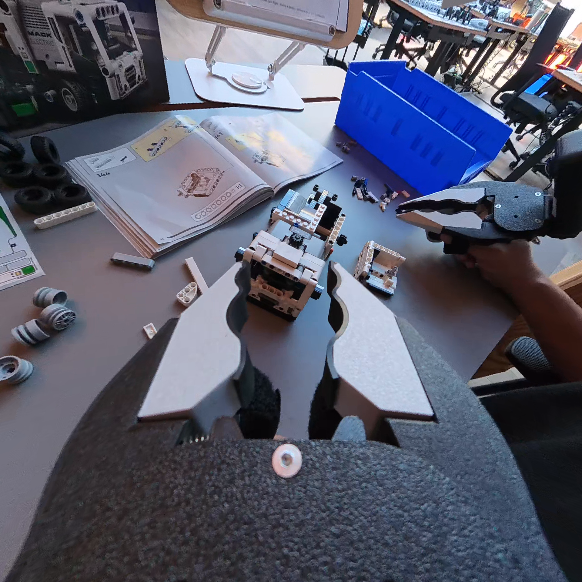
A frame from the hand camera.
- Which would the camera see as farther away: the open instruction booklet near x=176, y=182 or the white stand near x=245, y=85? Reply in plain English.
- In terms of distance to the camera, between the open instruction booklet near x=176, y=182 and the white stand near x=245, y=85 the larger belongs to the white stand.
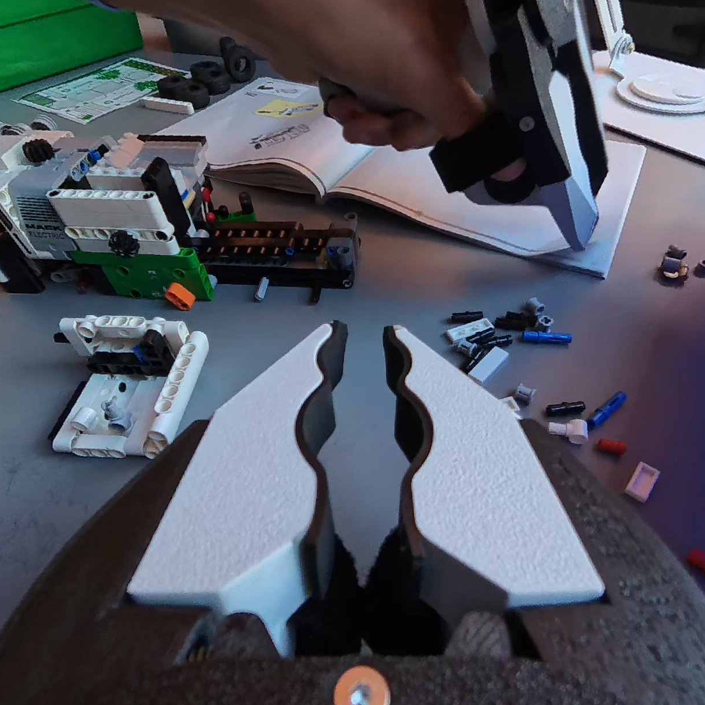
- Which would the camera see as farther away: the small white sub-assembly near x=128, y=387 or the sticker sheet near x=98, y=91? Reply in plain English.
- In terms of distance to the camera, between the small white sub-assembly near x=128, y=387 and the sticker sheet near x=98, y=91 the larger belongs to the sticker sheet.
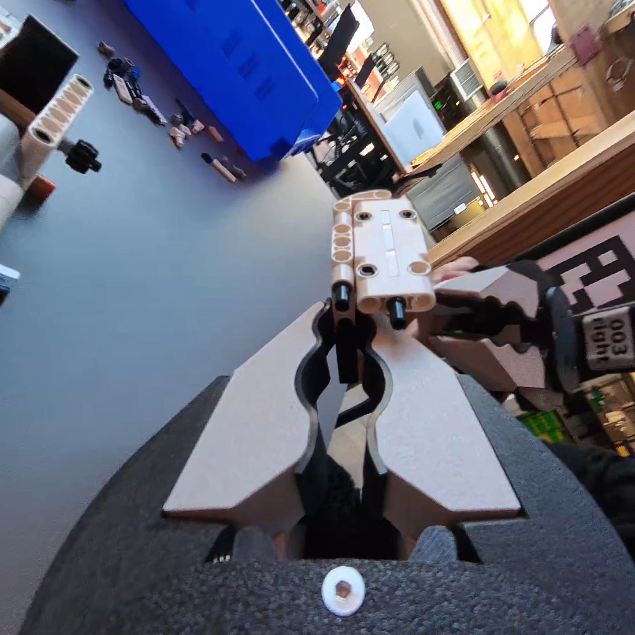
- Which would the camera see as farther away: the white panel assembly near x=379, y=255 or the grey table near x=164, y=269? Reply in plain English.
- In terms of distance to the camera, between the white panel assembly near x=379, y=255 and the grey table near x=164, y=269 the larger belongs to the grey table.
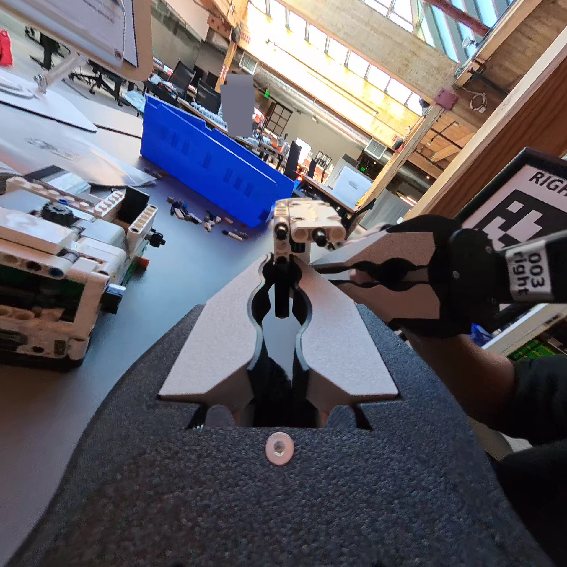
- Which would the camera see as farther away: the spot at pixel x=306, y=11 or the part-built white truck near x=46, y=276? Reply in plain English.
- In terms of distance to the camera, between the spot at pixel x=306, y=11 and the part-built white truck near x=46, y=276 the larger belongs to the spot at pixel x=306, y=11.
